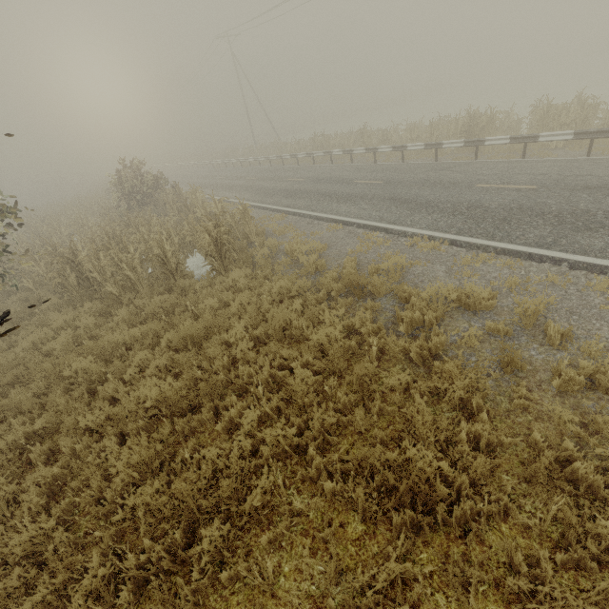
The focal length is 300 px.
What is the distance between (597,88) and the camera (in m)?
27.6

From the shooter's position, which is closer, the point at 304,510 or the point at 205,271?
the point at 304,510

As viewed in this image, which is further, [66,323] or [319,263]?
[66,323]

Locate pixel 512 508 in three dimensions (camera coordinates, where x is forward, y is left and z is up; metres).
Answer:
(3.09, -2.11, -2.07)

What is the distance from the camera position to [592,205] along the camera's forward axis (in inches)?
290

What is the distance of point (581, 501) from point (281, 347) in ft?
14.5

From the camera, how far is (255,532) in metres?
3.58

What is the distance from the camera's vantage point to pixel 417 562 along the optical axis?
2963 millimetres

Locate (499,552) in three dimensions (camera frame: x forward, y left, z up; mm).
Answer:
(2961, -1892, -2410)

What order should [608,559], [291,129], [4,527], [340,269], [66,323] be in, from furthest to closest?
1. [291,129]
2. [66,323]
3. [340,269]
4. [4,527]
5. [608,559]

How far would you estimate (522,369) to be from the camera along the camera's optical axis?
4355 mm

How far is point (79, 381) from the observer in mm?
6215

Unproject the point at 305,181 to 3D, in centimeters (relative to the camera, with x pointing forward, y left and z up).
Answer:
(1727, -8, 699)

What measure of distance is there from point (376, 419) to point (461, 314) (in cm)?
276

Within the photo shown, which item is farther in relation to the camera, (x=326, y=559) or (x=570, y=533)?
(x=326, y=559)

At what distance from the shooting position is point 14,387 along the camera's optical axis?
23.1ft

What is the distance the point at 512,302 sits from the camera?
18.3 ft

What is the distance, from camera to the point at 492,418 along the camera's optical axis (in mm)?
4047

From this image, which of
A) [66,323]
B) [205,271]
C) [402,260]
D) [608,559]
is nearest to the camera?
[608,559]

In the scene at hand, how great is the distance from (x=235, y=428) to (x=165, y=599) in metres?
2.07
